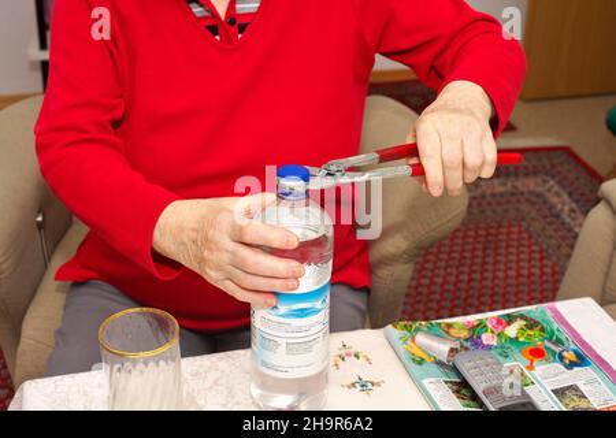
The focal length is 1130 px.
The distance separating the chair armrest at (x=400, y=214) and the grey trousers at (x=190, y=341) is roughly 0.40m.
Of the chair armrest at (x=400, y=214) and the glass tumbler, the one farther from the camera is the chair armrest.
End to end, the pliers spans about 0.25m.
The breadth of the glass tumbler is about 0.09m.
In the real world, the longest dimension of the plastic water bottle at (x=297, y=308) is about 0.27m.
A grasp on the plastic water bottle at (x=297, y=308) requires a jaw opening of about 0.08m.
